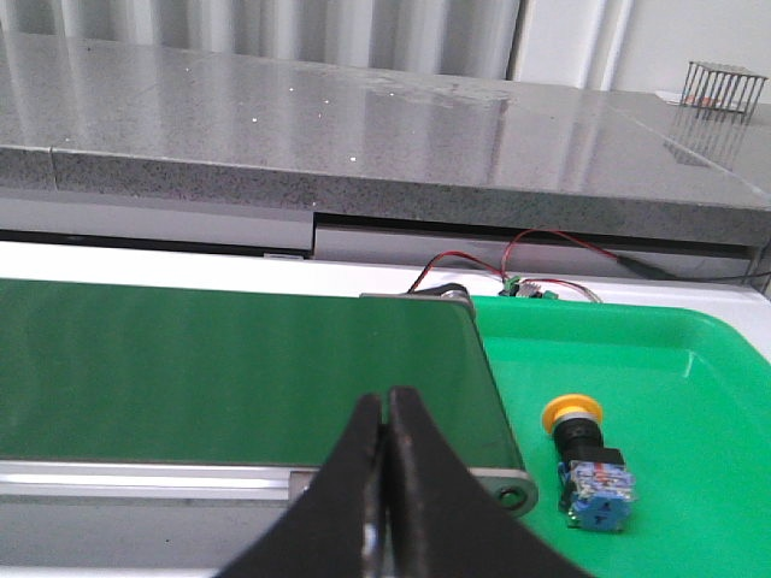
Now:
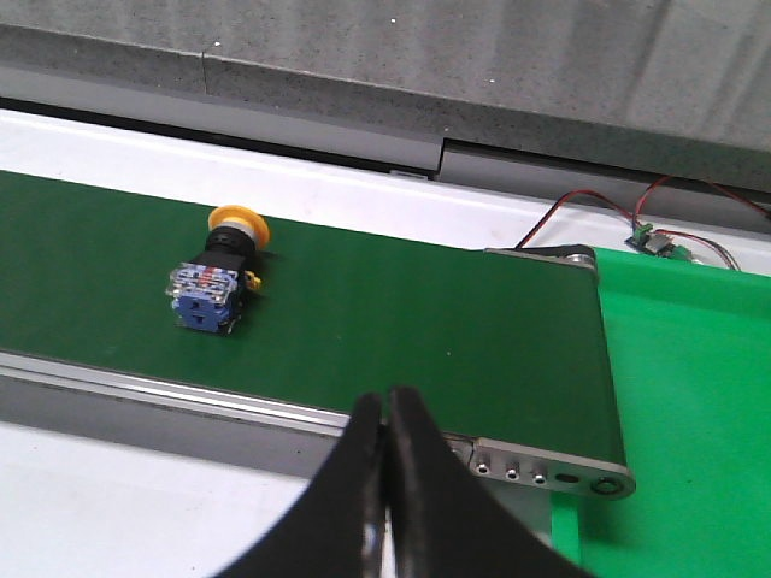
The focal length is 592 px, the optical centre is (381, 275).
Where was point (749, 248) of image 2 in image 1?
[609, 290]
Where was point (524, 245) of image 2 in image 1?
hidden
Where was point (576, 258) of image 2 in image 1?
[450, 294]
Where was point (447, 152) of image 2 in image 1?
[319, 229]
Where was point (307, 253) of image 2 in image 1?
[168, 315]
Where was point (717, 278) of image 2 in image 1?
[584, 310]
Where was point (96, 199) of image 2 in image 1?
out of view
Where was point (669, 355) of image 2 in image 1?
[556, 387]
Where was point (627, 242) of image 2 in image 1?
[499, 294]
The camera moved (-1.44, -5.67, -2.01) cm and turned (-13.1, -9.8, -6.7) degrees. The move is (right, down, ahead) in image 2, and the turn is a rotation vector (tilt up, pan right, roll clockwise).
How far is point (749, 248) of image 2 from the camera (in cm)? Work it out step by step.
Match in image 1: (609, 290)
Lens distortion: small
Corrected for the turn = (609, 290) rotated by (13.1, 9.8, 6.7) degrees = (744, 184)
Disparity in y = 184 - 248 = -64 px
Pixels from centre = 184 - 275 = -91 px
Depth = (focal length * move down - pixels from centre * move ahead) / disparity = (592 * (-5.67) - (-91) * (-2.01)) / (-64) = (-3356.64 - 182.91) / (-64) = -3539.55 / (-64) = 55.3 cm
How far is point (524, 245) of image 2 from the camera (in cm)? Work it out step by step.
Match in image 1: hidden, so can't triangulate
Estimated depth ~ 52.4 cm
